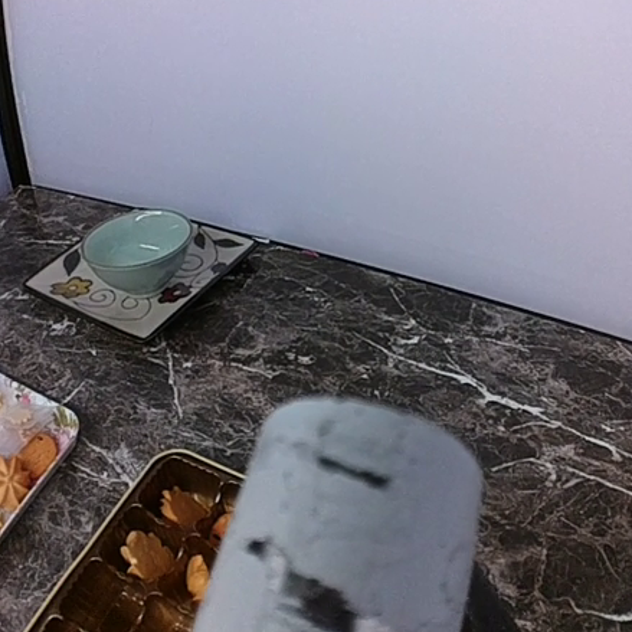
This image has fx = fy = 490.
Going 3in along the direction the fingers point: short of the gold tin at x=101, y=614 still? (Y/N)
N

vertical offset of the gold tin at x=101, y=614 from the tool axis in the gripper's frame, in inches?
It's 5.8in down in the gripper's frame.

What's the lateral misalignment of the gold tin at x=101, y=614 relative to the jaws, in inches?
Approximately 5.4in left.

